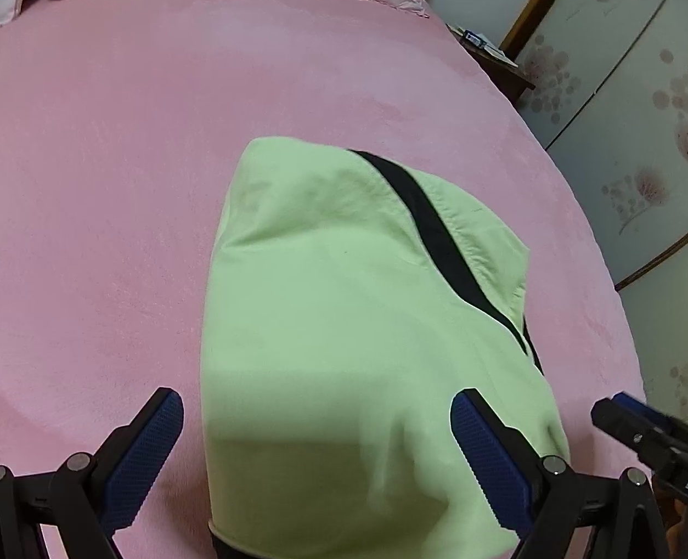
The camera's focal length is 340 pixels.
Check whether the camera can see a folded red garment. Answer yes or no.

No

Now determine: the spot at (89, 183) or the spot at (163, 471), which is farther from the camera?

spot at (89, 183)

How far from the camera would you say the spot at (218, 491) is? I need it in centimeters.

12.6

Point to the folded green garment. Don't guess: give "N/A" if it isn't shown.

(347, 343)

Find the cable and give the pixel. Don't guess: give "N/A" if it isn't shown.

N/A

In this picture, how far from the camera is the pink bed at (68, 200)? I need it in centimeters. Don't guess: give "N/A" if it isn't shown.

20.8

